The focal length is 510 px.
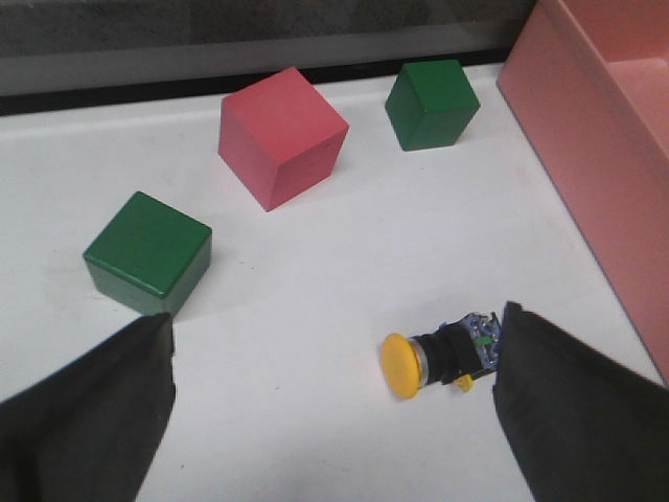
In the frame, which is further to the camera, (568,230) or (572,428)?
(568,230)

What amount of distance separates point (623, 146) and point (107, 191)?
0.349m

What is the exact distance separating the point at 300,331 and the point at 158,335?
233mm

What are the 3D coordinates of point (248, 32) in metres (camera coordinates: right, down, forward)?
(-0.059, -0.132, 0.350)

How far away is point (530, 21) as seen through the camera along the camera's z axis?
41.5 centimetres

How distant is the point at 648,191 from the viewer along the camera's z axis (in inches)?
13.46

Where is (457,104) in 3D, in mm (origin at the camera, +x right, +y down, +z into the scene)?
(91, -92, 383)

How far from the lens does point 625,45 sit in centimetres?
49.8

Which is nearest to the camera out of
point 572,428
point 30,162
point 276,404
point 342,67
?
point 572,428

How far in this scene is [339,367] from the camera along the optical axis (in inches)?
12.66

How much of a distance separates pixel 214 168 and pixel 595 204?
0.284 meters

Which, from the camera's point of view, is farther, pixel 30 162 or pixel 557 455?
pixel 30 162

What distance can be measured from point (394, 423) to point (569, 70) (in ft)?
0.932

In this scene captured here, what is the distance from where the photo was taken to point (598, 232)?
392 mm

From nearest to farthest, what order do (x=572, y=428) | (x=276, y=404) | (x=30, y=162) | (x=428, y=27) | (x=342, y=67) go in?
1. (x=572, y=428)
2. (x=276, y=404)
3. (x=30, y=162)
4. (x=428, y=27)
5. (x=342, y=67)

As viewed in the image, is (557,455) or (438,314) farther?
(438,314)

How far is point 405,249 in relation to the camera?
0.372 m

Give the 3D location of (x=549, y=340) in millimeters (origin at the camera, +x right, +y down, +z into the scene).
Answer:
(39, 20, 93)

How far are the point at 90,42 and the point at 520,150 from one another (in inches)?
13.30

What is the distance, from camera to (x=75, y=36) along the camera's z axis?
1.023ft

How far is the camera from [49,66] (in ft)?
1.104

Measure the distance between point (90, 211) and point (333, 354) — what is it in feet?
0.592

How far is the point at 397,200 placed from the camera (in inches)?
15.41
